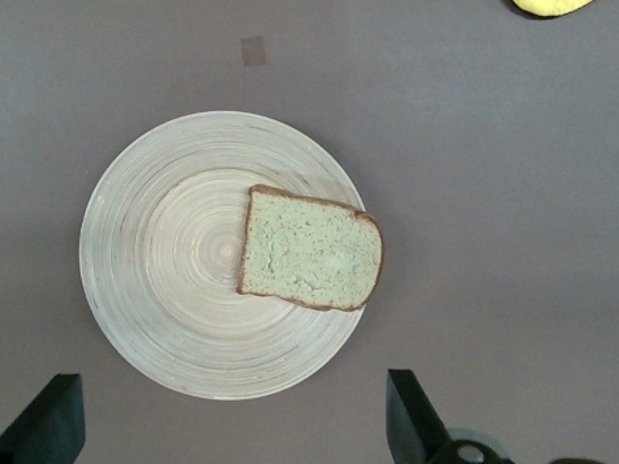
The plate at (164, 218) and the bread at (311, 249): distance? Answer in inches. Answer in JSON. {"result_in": 6.3}
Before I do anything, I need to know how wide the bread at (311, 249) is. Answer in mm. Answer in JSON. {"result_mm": 140}
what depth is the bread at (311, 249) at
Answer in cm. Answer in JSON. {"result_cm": 51.3}
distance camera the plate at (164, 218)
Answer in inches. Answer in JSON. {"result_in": 21.6}
